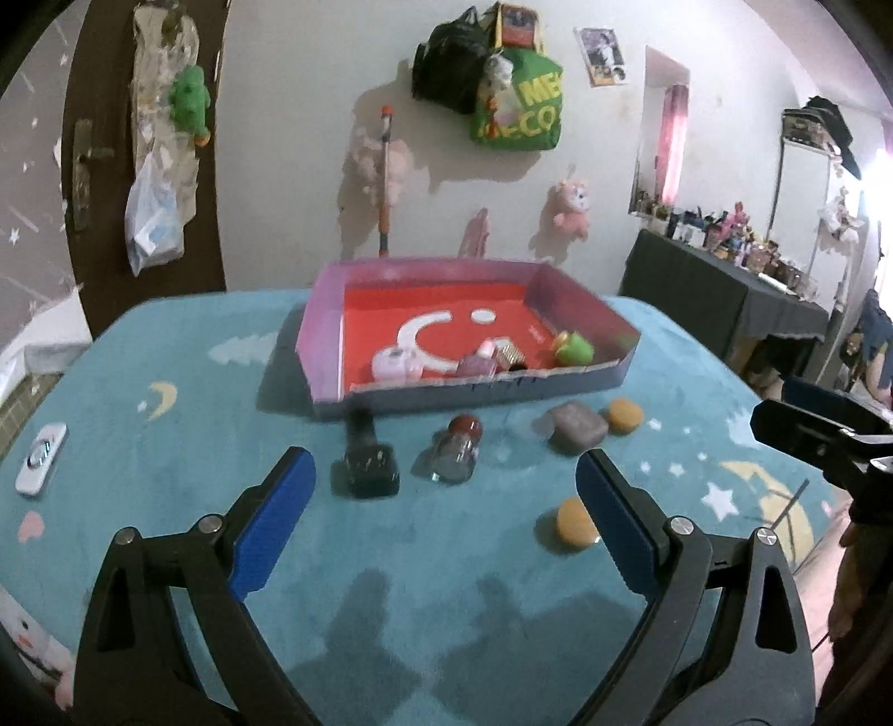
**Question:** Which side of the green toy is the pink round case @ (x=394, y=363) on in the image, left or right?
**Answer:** left

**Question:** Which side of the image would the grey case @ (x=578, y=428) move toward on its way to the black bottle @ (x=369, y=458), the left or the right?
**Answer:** left

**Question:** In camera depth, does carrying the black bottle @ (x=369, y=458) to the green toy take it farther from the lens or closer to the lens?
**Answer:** farther

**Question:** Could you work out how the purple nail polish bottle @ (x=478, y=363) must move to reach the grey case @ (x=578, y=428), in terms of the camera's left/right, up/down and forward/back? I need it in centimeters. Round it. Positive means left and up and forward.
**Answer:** (-8, -5, -6)

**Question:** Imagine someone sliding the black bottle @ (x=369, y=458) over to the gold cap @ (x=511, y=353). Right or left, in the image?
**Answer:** right

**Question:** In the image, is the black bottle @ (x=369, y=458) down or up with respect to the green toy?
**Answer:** down

